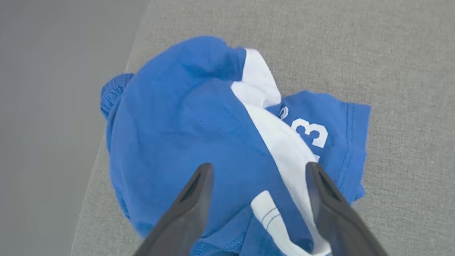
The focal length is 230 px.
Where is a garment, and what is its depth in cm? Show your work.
Pixel: (197, 111)
Endpoints: (126, 216), (359, 104)
Apparent size = √((359 - 126)² + (216 - 104)²) = 259 px
Real size ≈ 20.3 cm
Depth = focal length · real size / apparent size = 230 · 20.3 / 259 = 18.0 cm
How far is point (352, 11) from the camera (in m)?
0.24
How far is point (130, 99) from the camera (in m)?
0.17
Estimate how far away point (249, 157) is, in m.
0.17
